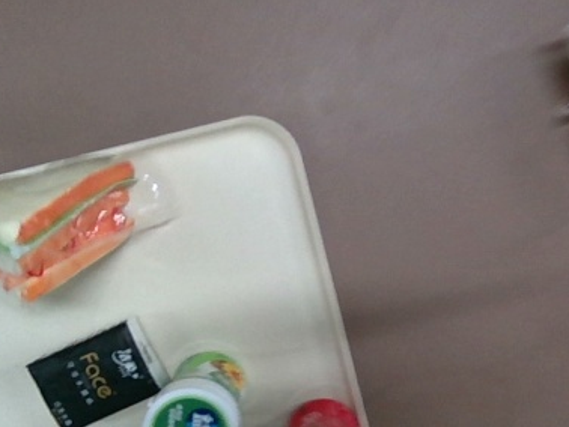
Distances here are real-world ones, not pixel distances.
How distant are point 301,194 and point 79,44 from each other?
0.584 ft

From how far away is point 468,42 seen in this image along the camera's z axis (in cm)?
40.2

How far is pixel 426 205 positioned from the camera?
1.337 feet

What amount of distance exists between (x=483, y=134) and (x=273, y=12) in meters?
0.17

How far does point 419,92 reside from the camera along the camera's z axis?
0.40m

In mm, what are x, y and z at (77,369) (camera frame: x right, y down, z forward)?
(-135, 102, 387)

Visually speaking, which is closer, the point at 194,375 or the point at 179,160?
the point at 194,375

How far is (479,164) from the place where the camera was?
1.328 feet

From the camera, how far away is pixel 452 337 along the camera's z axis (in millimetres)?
411

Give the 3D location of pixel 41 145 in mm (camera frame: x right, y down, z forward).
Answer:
(-162, -45, 413)

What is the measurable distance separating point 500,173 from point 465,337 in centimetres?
12.2

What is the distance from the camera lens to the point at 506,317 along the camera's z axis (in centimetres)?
40.9

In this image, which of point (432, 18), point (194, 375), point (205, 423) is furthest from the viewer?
point (432, 18)

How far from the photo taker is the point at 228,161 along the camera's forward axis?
40.7 centimetres

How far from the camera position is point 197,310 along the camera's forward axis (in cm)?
41.3

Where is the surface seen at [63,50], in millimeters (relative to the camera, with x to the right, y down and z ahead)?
(-145, -108, 410)

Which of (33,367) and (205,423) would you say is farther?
(33,367)

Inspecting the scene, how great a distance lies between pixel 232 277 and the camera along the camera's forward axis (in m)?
0.41

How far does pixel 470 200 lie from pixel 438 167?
0.109 feet

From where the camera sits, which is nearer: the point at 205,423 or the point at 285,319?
the point at 205,423

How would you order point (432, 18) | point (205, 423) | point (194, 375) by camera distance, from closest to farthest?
point (205, 423), point (194, 375), point (432, 18)

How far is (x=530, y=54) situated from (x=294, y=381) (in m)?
0.29

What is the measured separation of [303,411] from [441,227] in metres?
0.16
